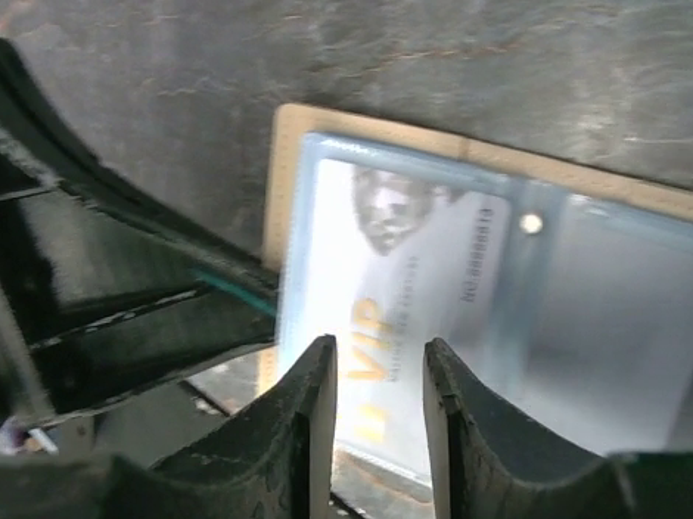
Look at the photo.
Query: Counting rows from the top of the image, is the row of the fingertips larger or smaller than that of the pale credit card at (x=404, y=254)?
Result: larger
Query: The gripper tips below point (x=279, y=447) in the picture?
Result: nope
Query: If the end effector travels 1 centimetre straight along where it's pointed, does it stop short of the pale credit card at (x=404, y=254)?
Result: yep
